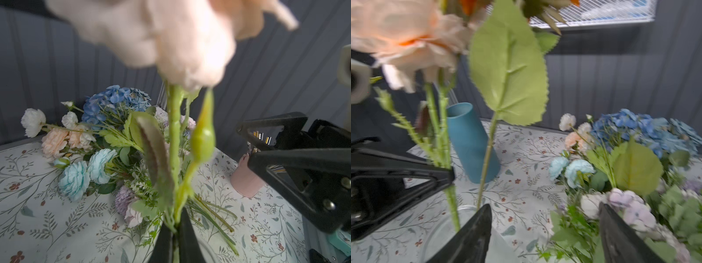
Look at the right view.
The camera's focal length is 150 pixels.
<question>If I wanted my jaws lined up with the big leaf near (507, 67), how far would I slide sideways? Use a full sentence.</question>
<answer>Lining my fingers up with the big leaf near (507, 67) takes a sideways move of 1 inch to the left.</answer>
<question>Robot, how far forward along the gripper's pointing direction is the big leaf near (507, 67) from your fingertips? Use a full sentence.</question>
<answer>Along where the gripper points, the separation between its tips and the big leaf near (507, 67) is 2 inches.</answer>
